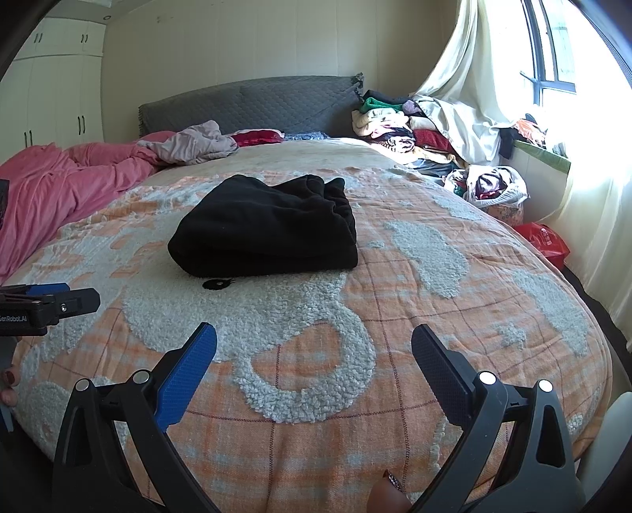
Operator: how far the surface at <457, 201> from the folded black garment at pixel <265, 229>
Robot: 43.2 centimeters
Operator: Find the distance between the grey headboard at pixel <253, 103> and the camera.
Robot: 176.5 centimeters
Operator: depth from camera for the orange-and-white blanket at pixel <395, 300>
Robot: 20.0 centimeters
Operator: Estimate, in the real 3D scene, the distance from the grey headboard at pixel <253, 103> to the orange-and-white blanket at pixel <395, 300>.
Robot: 218.8 centimeters
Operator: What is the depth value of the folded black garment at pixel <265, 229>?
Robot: 22.3 centimeters
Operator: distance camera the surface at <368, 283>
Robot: 21.9 centimeters
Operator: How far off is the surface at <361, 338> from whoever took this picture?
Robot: 17.0 centimeters
